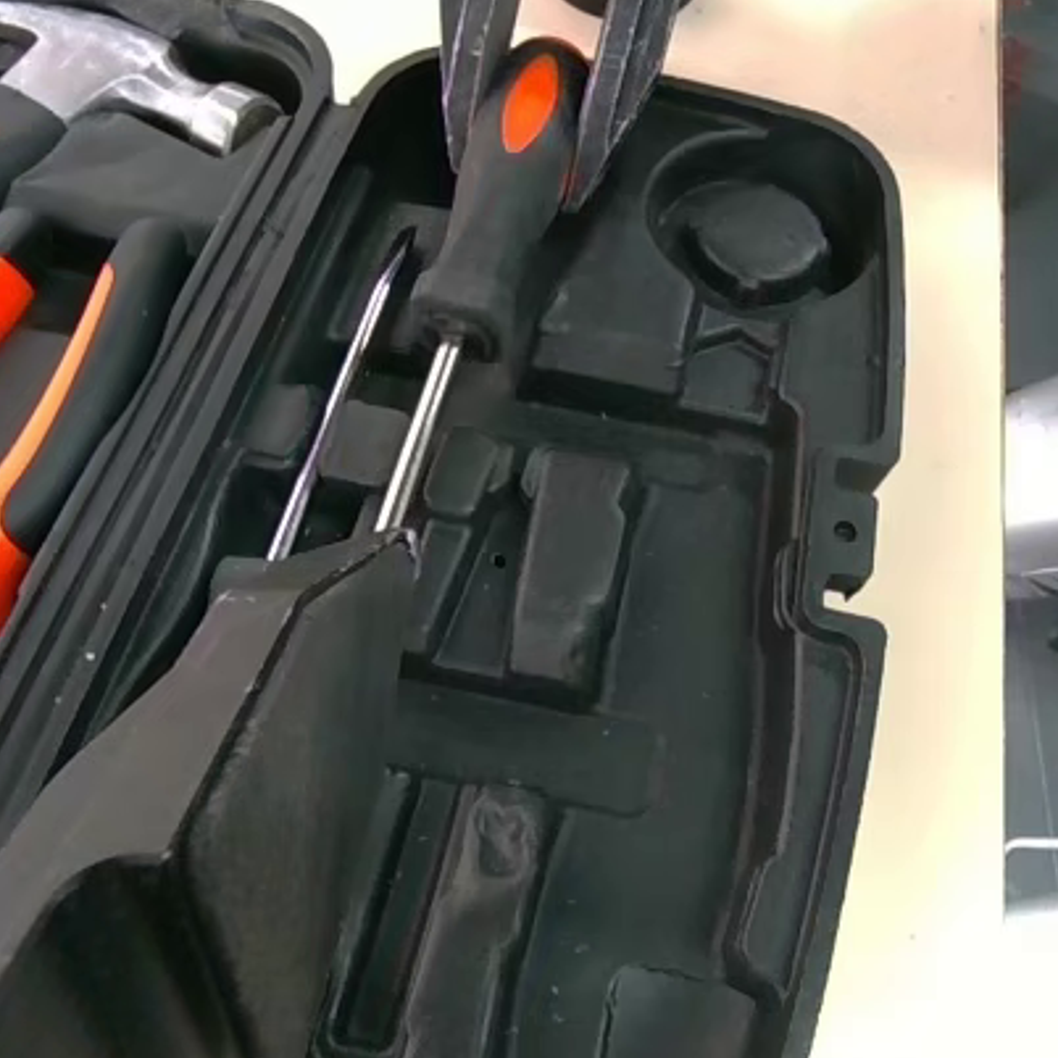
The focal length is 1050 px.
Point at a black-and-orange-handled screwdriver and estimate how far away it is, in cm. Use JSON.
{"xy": [517, 161], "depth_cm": 23.4}
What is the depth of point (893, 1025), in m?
0.20
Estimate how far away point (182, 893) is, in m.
0.06
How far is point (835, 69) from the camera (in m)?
0.33
